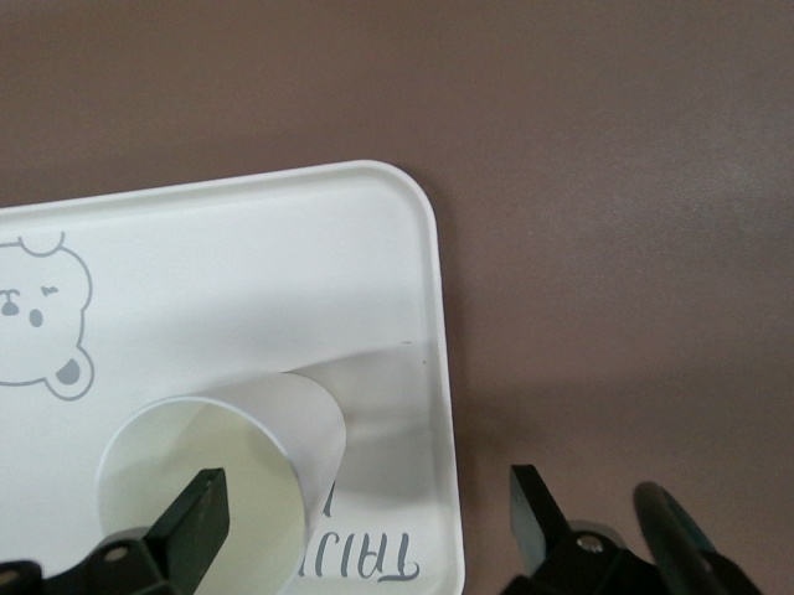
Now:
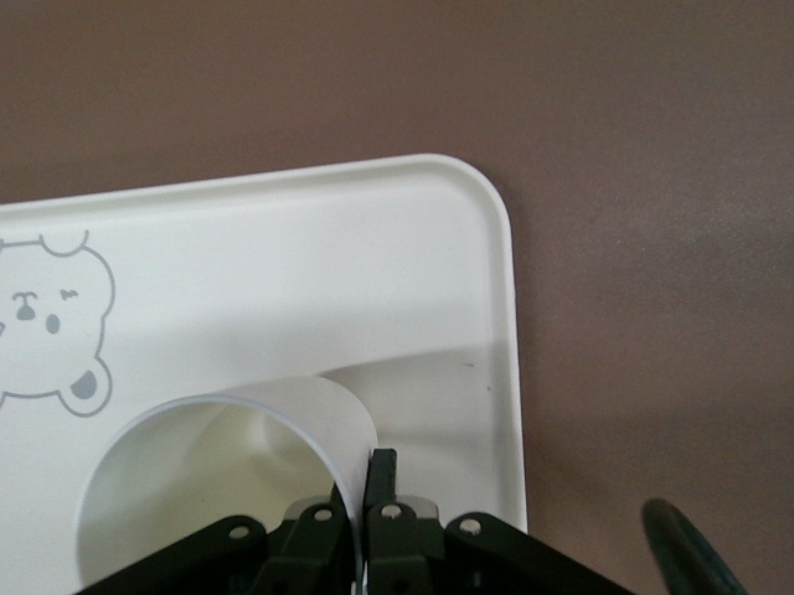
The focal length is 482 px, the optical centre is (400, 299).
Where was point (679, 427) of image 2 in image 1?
[583, 389]
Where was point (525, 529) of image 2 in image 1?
[457, 480]
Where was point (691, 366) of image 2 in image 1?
[593, 337]
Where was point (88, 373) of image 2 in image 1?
[71, 361]
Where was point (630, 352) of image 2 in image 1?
[542, 327]
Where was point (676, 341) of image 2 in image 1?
[580, 317]
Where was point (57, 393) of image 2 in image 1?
[44, 380]
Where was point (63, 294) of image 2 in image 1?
[44, 290]
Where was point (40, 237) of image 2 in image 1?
[19, 239]
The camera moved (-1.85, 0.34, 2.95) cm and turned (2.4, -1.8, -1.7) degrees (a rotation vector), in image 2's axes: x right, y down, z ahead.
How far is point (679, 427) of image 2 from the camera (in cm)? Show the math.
Same point in image 1: (583, 389)
Lens distortion: small
Without the rotation = (583, 389) rotated by (-2.4, 1.8, 1.7) degrees = (599, 417)
Disparity in x = 599 - 679 = -80 px
Pixels from centre = 599 - 400 = 199 px
Depth = (focal length · move right - pixels from centre · move ahead) / disparity = (482 · (-1.85) - 199 · 2.95) / (-80) = (-891.7 - 587.05) / (-80) = -1478.75 / (-80) = 18.5 cm
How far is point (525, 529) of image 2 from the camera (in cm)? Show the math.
Same point in image 1: (457, 480)
Lens distortion: small
Without the rotation = (457, 480) rotated by (-2.4, 1.8, 1.7) degrees = (468, 506)
Disparity in x = 468 - 525 = -57 px
Pixels from centre = 468 - 400 = 68 px
Depth = (focal length · move right - pixels from centre · move ahead) / disparity = (482 · (-1.85) - 68 · 2.95) / (-57) = (-891.7 - 200.6) / (-57) = -1092.3 / (-57) = 19.2 cm
